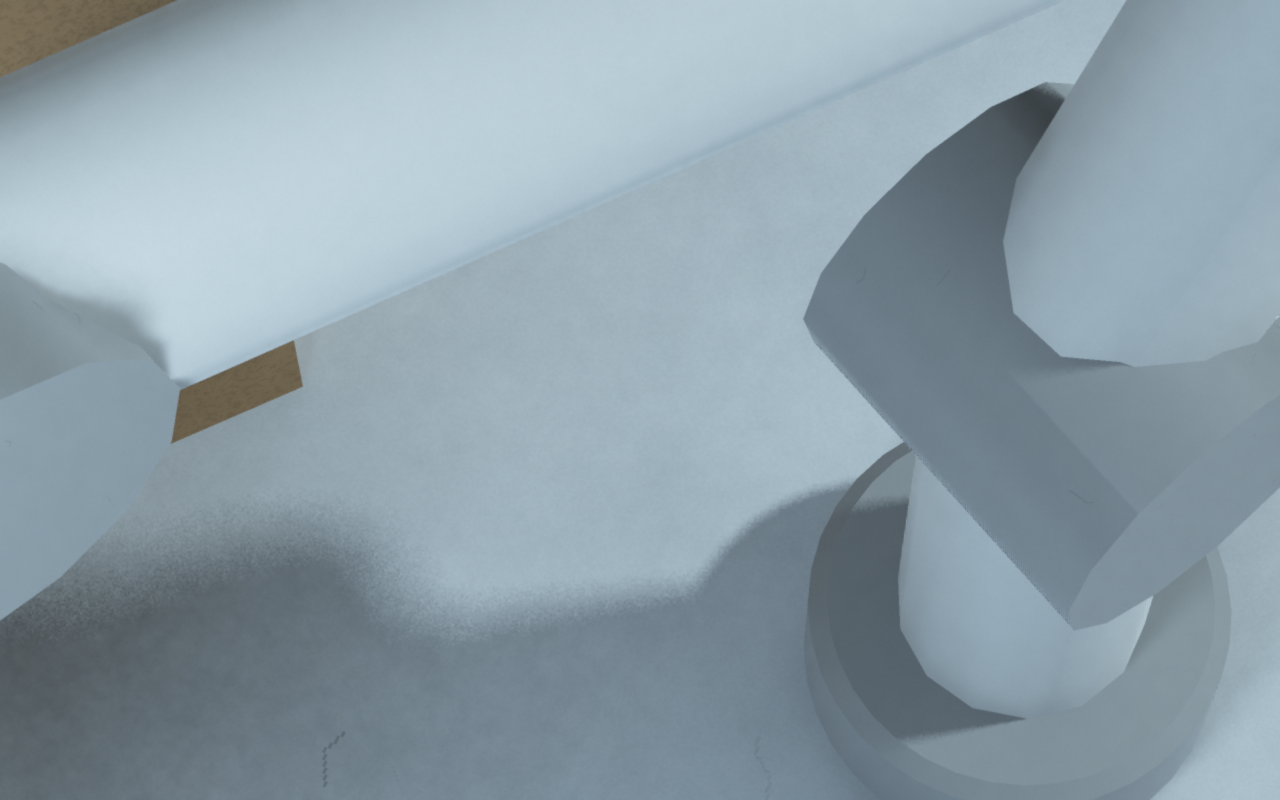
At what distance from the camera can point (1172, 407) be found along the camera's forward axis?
0.736 metres

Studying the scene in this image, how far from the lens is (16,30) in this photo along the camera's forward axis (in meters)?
0.763

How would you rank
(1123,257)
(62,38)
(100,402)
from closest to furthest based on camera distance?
(100,402) → (1123,257) → (62,38)

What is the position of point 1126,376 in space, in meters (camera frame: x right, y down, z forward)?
(0.087, -0.004, 0.739)

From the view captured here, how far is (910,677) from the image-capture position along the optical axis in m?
0.889

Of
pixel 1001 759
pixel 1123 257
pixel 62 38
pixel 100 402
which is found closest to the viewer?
pixel 100 402

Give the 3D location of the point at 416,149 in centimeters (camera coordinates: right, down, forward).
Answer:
(-3.3, -3.7, 60.5)

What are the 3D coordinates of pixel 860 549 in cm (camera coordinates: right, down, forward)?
(4.8, 3.2, 90.1)

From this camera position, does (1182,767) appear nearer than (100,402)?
No

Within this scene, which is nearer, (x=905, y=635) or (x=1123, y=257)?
(x=1123, y=257)

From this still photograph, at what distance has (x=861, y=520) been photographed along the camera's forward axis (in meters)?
0.904

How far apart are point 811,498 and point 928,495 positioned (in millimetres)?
127

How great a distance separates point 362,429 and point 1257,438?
0.265 m

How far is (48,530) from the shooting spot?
63.0cm

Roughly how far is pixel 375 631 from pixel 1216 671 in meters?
0.188

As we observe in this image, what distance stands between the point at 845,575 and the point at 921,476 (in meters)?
0.082

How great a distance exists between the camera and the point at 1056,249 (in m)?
0.734

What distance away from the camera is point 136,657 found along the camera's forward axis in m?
0.929

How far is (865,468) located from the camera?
0.947 meters

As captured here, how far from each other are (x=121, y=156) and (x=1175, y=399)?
0.220m

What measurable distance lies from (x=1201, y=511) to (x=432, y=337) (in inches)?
9.78

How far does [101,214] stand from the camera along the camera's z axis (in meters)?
0.601
